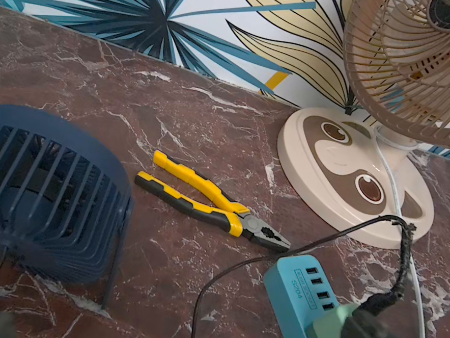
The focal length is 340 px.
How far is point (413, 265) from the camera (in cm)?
40.6
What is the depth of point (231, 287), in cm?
33.0
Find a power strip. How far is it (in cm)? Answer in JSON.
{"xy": [298, 287], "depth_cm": 31.3}
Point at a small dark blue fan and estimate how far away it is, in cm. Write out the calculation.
Location: (27, 187)
Endpoints: (9, 256), (50, 114)
Apparent size = sqrt((50 - 9)^2 + (256 - 114)^2) = 148 px
True size: about 9.1 cm
Distance from the camera = focal length * true size / apparent size = 340 * 9.1 / 148 = 20.9 cm
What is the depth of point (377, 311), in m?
0.239
